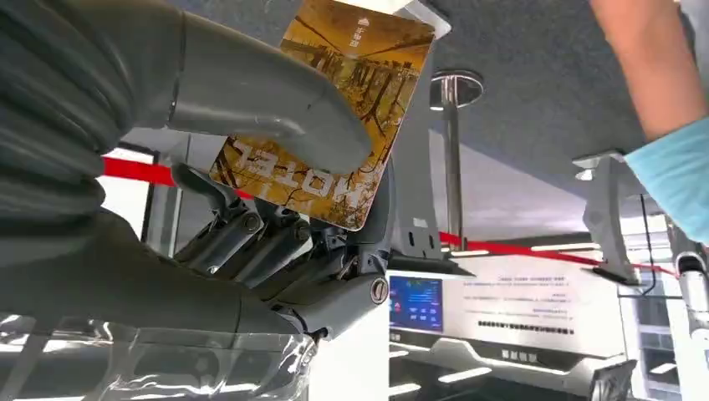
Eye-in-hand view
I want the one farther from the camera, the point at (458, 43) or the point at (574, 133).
point at (574, 133)
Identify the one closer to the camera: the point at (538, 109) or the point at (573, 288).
point at (538, 109)
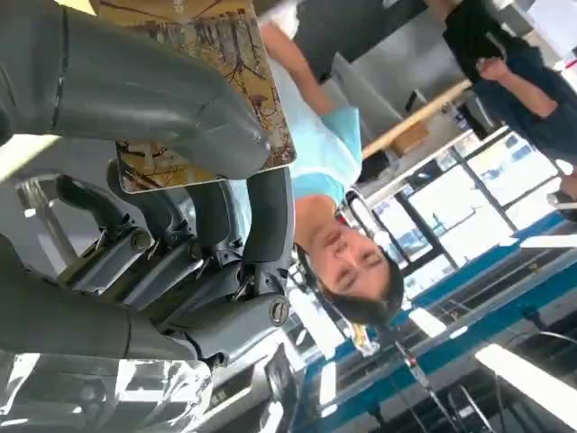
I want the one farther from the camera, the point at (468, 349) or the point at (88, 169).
point at (468, 349)
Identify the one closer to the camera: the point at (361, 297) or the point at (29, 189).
point at (361, 297)
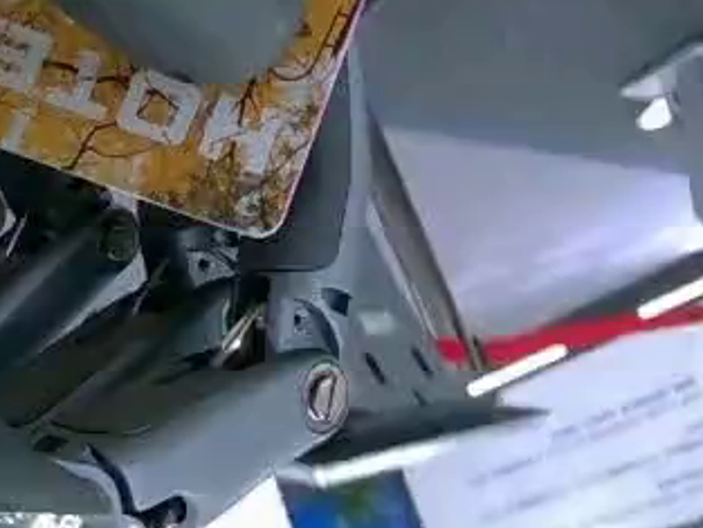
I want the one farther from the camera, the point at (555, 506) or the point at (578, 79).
point at (555, 506)
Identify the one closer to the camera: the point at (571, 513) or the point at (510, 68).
point at (510, 68)
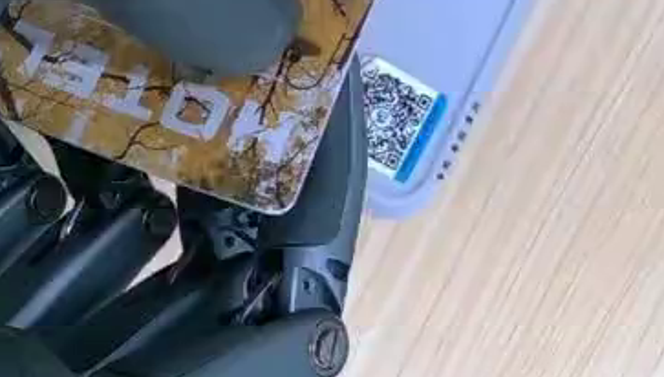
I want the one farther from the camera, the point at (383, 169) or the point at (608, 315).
point at (608, 315)
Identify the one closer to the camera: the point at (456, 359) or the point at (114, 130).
point at (114, 130)
